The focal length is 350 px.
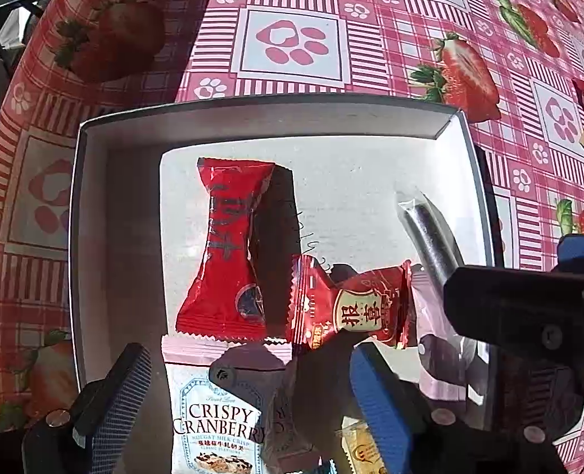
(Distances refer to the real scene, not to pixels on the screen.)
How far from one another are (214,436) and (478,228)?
167 mm

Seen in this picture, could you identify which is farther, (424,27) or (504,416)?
(424,27)

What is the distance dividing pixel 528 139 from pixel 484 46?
9.0 cm

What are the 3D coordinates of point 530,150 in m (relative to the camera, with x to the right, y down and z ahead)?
(0.192, -0.071, 0.222)

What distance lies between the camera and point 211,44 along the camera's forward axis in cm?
20.4

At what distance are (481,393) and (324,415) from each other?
9.1 centimetres

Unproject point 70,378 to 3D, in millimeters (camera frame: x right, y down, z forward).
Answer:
(-125, 80, 156)

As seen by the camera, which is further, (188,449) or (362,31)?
(362,31)

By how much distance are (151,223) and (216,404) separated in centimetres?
10.2

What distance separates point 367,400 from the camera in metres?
0.095

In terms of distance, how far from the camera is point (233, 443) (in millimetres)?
129

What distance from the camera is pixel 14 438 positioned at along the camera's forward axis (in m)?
0.054

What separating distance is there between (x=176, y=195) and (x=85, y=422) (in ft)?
0.449

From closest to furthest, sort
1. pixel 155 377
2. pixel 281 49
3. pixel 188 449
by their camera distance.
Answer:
1. pixel 188 449
2. pixel 155 377
3. pixel 281 49

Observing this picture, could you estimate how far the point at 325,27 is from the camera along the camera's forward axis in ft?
0.712

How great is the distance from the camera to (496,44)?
0.239 metres

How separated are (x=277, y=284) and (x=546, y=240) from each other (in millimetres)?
205

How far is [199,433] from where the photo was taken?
128 millimetres

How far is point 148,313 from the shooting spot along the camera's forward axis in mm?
170

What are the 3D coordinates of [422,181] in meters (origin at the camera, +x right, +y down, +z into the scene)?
(0.080, -0.034, 0.199)

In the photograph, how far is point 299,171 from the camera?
190 mm

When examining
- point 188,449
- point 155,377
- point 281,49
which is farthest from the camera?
point 281,49
